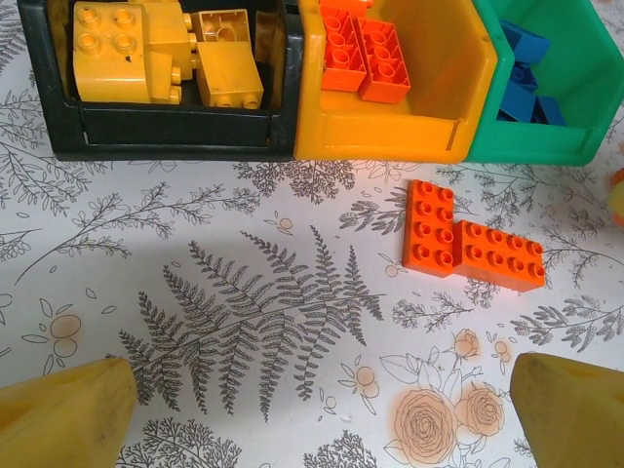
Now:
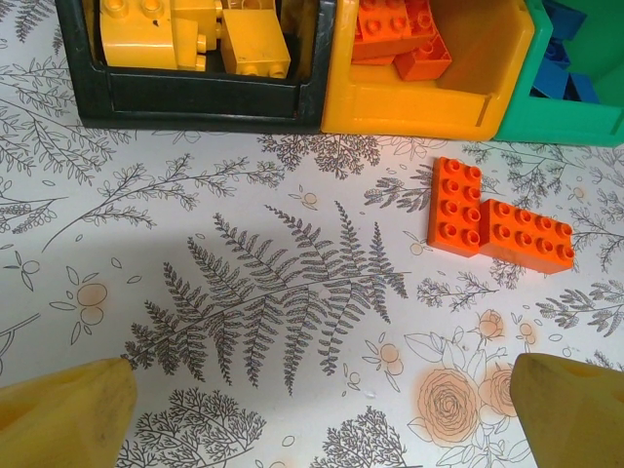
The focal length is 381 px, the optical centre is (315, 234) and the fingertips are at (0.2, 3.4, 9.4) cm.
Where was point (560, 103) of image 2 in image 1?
[527, 126]
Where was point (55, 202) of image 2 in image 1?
[29, 234]
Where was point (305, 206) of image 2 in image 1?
[281, 231]
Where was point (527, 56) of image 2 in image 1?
[492, 83]
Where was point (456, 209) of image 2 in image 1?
[429, 231]
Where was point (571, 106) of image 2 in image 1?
[538, 129]
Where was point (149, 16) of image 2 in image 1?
[122, 52]
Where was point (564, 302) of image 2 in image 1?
[537, 319]
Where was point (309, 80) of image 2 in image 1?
[280, 111]
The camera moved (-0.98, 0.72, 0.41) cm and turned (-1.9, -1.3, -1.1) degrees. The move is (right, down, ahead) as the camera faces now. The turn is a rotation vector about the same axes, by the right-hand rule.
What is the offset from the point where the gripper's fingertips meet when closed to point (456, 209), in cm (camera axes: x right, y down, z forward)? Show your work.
Match in image 1: (429, 231)
Lens distortion: small
Corrected for the turn = (429, 231) rotated by (1.9, 1.3, 1.1) degrees = (439, 221)
Disparity in x = 439 − 456 = -17 px
Pixels from centre = 439 − 315 = 124 px
Depth = (focal length × move right − pixels from centre × move ahead) / disparity = (381 × (-0.98) − 124 × 0.41) / (-17) = (-373.38 − 50.84) / (-17) = -424.22 / (-17) = 25.0 cm
Right of the camera = (x − centre x) × depth / focal length = (456 − 315) × 25.0 / 381 = 9.3 cm
Down from the camera = (y − centre y) × depth / focal length = (209 − 234) × 25.0 / 381 = -1.6 cm
From the fingertips = (right, down, depth) − fingertips = (9.3, -1.6, 25.0) − (0.2, 3.4, 9.4) = (9.1, -5.0, 15.6) cm
Between the fingers? no
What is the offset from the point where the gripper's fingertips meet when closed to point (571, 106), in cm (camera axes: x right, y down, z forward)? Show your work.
Match in image 1: (538, 129)
Lens distortion: small, but there's too little parallax to triangulate reliably
Depth ≈ 25.6 cm
Right of the camera ≈ 17.5 cm
Down from the camera ≈ -8.7 cm
From the fingertips = (right, down, depth) − fingertips = (17.5, -8.7, 25.6) − (0.2, 3.4, 9.4) = (17.3, -12.1, 16.2) cm
Between the fingers? no
